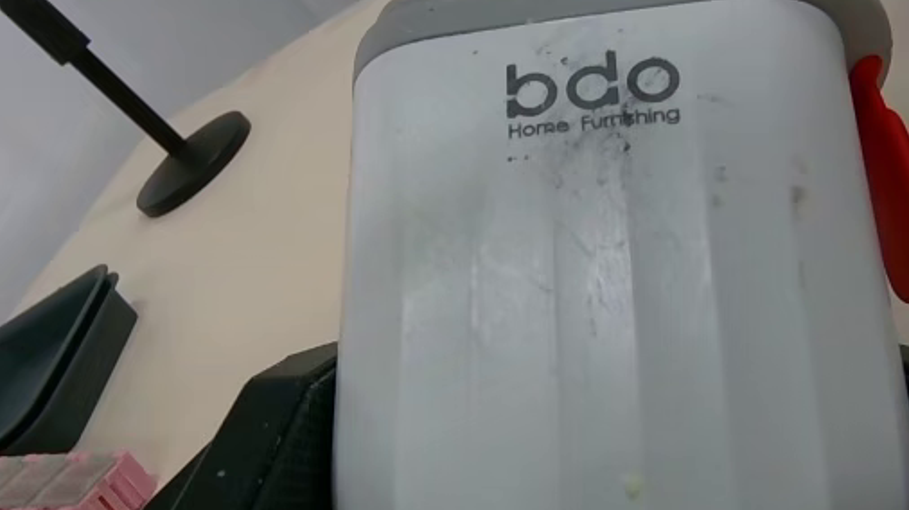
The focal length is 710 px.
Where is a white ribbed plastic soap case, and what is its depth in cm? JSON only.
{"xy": [618, 336], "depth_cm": 6.9}
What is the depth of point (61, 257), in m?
0.592
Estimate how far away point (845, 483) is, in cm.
6.5
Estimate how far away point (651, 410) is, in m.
0.067
